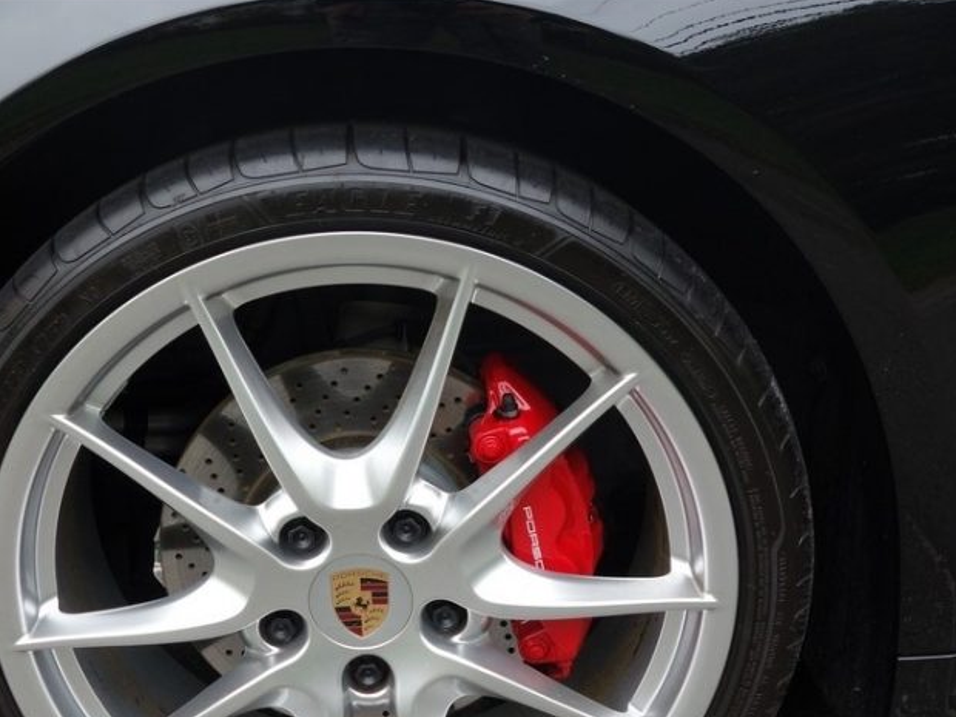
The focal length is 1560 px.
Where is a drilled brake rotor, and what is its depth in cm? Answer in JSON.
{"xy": [335, 424], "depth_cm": 123.0}
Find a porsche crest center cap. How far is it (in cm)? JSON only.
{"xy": [361, 602], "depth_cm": 113.3}
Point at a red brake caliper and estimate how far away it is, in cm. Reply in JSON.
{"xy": [541, 506], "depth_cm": 119.4}
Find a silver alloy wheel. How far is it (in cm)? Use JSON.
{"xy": [355, 541], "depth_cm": 110.4}
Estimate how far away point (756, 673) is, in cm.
114.9
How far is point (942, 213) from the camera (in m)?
1.016
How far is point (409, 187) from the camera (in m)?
1.034
